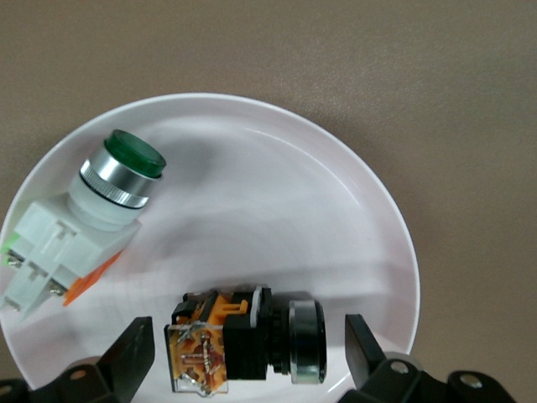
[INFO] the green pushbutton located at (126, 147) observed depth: 5 in
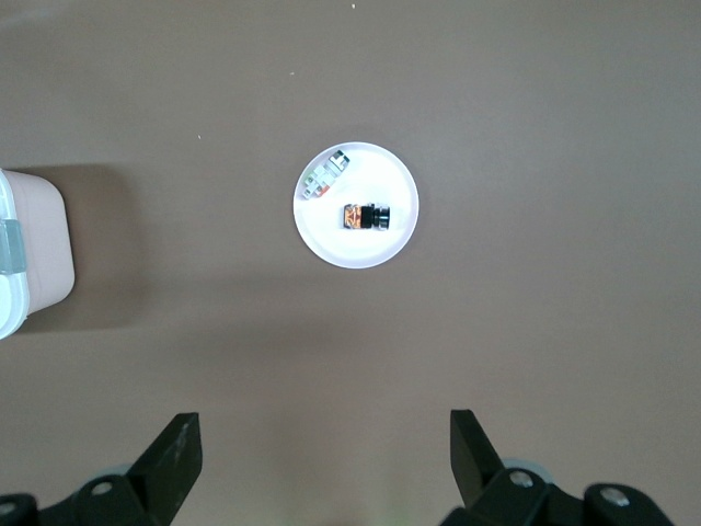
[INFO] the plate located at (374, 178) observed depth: 25 in
